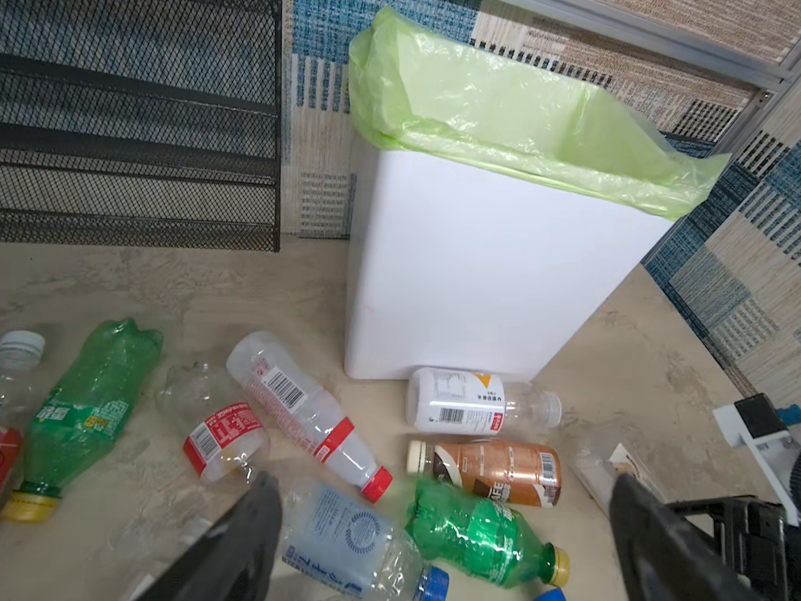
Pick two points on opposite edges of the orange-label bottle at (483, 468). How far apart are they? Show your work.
Actual size ≈ 15.9 cm
Edge pixels: (408, 459), (561, 479)
Apparent size = sqrt((561 - 408)^2 + (479 - 459)^2) = 154 px
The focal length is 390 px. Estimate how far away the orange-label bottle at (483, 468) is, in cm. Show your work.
Distance = focal length * actual size / apparent size = 390 * 15.9 / 154 = 40.3 cm
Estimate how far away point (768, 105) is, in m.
0.661
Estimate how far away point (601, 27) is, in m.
0.481
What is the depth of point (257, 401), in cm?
39.7
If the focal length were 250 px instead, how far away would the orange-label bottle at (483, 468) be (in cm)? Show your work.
Distance = focal length * actual size / apparent size = 250 * 15.9 / 154 = 25.8 cm
